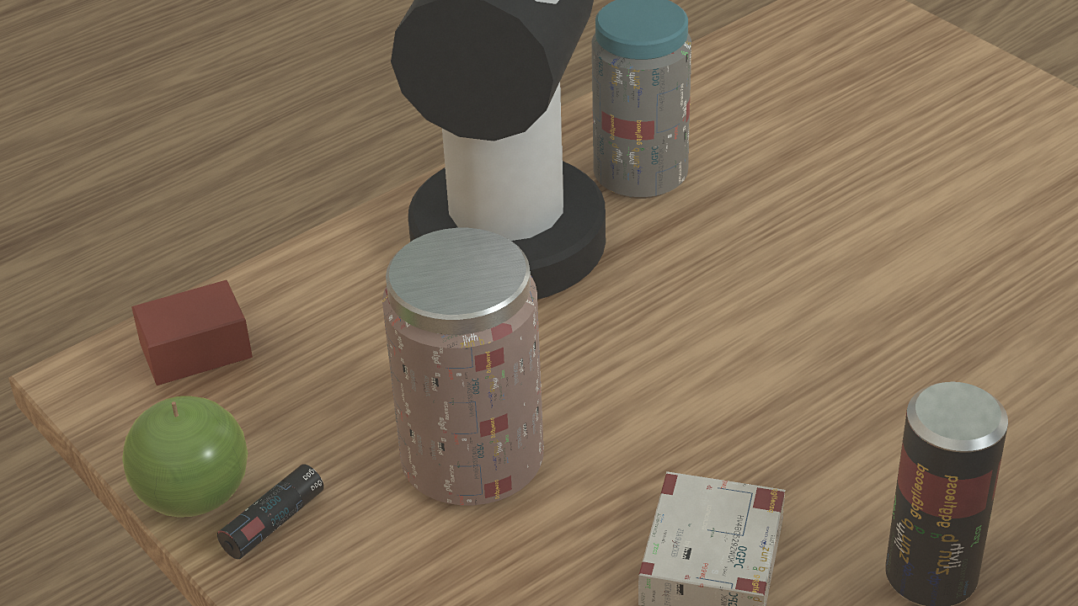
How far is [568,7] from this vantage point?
1154 mm

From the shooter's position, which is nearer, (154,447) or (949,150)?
(154,447)

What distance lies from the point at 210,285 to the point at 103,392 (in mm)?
100

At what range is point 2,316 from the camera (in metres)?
2.408

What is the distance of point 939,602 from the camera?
1.022m

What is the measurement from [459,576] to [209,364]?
25.3 cm

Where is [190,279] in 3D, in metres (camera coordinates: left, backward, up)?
(0.474, -2.457, 0.033)

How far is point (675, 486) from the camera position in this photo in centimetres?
107.2

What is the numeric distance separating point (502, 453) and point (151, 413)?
0.694 ft

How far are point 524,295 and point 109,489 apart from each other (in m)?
0.304

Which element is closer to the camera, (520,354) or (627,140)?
(520,354)

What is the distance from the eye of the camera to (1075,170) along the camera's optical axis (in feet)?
4.408

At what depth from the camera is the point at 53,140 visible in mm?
2718

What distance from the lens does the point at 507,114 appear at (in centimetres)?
115.0

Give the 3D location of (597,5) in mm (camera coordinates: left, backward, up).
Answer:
(-96, -2966, 489)

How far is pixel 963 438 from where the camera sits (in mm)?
945

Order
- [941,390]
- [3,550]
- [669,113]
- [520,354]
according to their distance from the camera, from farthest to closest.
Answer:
1. [3,550]
2. [669,113]
3. [520,354]
4. [941,390]
